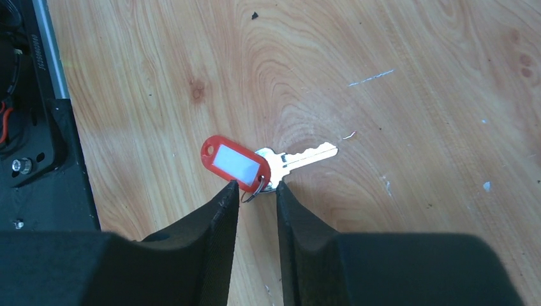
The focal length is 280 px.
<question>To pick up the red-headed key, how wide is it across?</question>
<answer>2.2 cm</answer>
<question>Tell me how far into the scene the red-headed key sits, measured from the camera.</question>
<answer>16.2 cm</answer>
